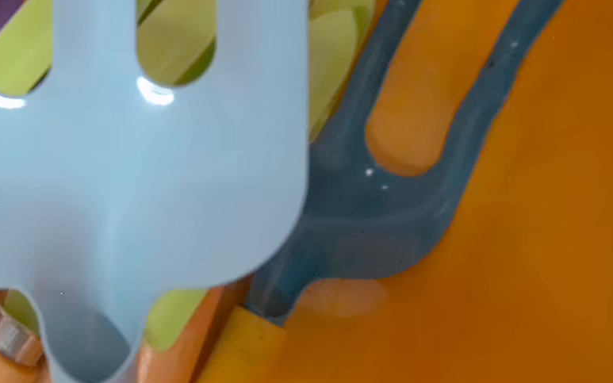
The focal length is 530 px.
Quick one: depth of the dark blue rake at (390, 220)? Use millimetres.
The distance from the camera to the dark blue rake at (390, 220) is 169 millimetres.

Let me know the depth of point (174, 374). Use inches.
The depth of point (174, 374) is 5.5 inches.

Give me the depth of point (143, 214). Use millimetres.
Point (143, 214) has a depth from the camera of 84 millimetres.

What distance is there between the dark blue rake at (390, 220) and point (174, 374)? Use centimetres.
A straight line from the dark blue rake at (390, 220) to point (174, 374) would be 7.4 centimetres long.

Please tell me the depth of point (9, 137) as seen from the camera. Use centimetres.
Point (9, 137) has a depth from the camera of 7.9 centimetres.

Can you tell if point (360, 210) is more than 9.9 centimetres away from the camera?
Yes

